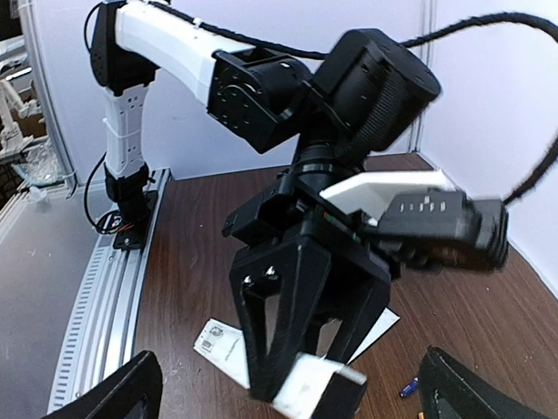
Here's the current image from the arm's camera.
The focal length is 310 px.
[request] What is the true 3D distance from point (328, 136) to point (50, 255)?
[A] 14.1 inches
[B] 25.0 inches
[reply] [B]
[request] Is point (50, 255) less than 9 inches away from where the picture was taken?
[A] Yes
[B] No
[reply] [B]
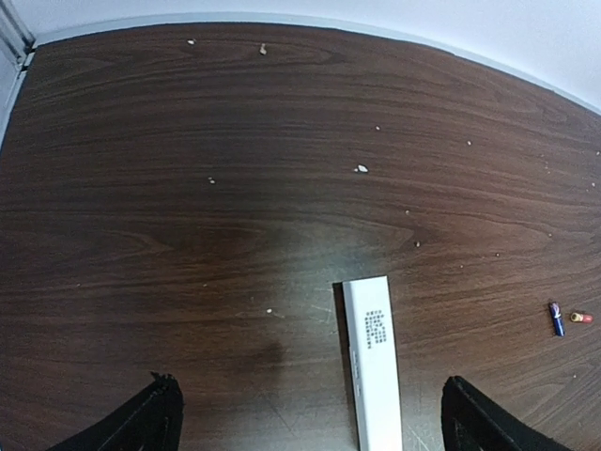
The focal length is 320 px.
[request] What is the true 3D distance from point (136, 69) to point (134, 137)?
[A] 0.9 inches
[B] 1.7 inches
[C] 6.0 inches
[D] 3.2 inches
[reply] [D]
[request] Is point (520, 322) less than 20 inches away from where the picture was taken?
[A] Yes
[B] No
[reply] [A]
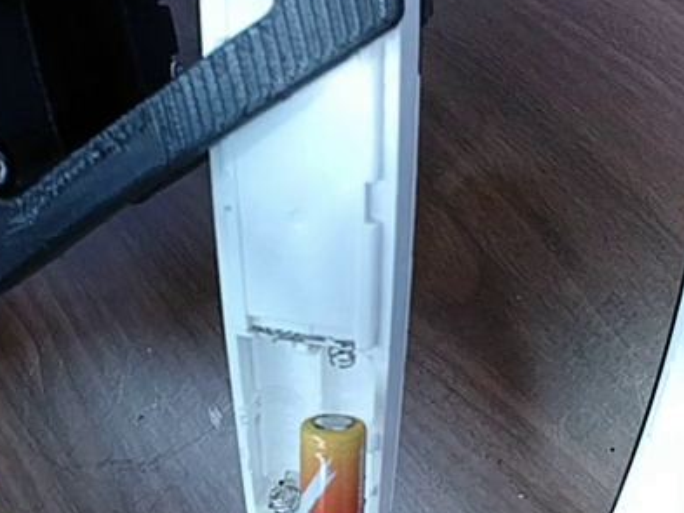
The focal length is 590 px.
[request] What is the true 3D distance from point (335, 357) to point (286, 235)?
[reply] 0.9 inches
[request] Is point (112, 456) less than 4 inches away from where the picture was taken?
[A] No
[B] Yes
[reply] [A]
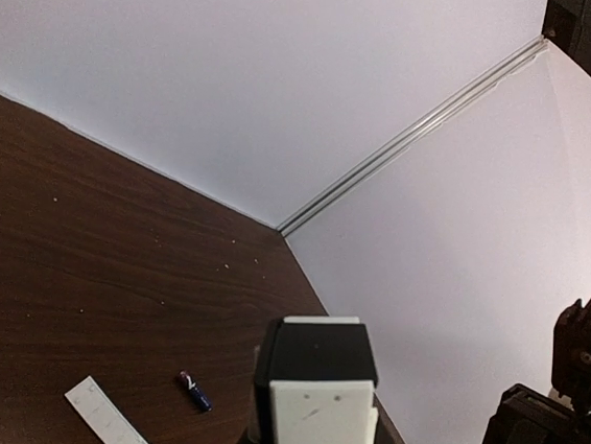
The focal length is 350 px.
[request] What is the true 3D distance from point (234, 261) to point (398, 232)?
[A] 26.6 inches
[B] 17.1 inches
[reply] [B]
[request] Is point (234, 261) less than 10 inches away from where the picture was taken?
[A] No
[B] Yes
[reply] [A]
